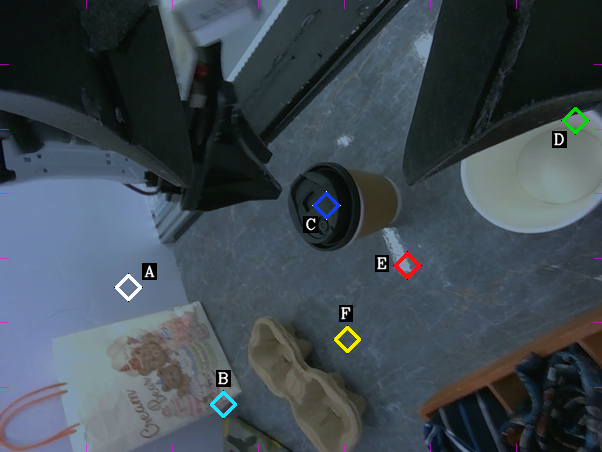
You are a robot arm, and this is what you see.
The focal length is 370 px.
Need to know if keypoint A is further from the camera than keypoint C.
yes
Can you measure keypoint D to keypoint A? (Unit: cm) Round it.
83cm
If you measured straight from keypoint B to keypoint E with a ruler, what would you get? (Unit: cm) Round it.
49cm
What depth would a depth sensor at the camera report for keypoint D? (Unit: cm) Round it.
27cm
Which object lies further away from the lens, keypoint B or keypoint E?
keypoint B
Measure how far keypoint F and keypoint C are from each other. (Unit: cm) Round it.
23cm
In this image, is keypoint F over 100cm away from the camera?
no
